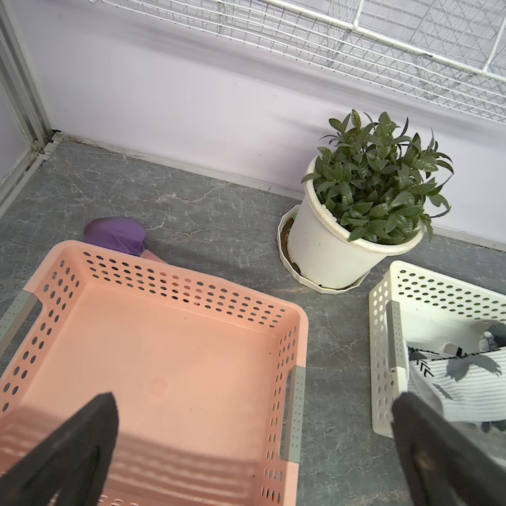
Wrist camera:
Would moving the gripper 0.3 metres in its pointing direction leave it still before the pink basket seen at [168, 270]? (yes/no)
no

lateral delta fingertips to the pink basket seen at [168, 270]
94 millimetres to the left

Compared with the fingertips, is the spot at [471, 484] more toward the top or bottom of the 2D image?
bottom

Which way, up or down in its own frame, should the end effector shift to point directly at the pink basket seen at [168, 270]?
down

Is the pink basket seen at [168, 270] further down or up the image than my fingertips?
up

